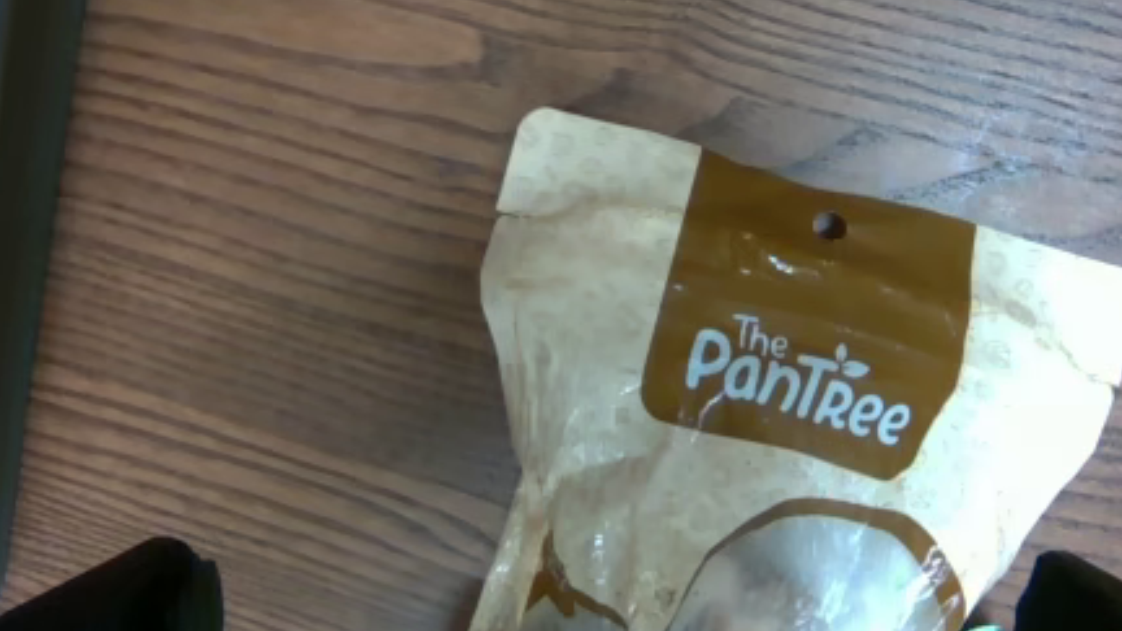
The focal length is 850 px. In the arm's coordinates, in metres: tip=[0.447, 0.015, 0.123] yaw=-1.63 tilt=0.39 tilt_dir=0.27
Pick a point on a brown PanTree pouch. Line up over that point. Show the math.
Brown PanTree pouch: at (809, 364)
Where the gripper would land: (658, 415)
Gap right in the picture: about 0.031 m
Gap up in the picture: about 0.011 m
Picture right, in the arm's axes = (cos(yaw), sin(yaw)) = (cos(-1.63), sin(-1.63)) = (-0.059, -0.998)
Picture up, in the arm's axes = (-sin(yaw), cos(yaw)) = (0.998, -0.059)
Move = gap right * picture right + gap up * picture up = 0.031 * (-0.059, -0.998) + 0.011 * (0.998, -0.059) = (0.009, -0.032) m
Goal = tip + move = (0.447, 0.015) + (0.009, -0.032) = (0.456, -0.017) m
Distance to move = sqrt(0.009^2 + (-0.032)^2) = 0.033 m
Already lined up (within 0.02 m)? 0.033 >= 0.02, so no
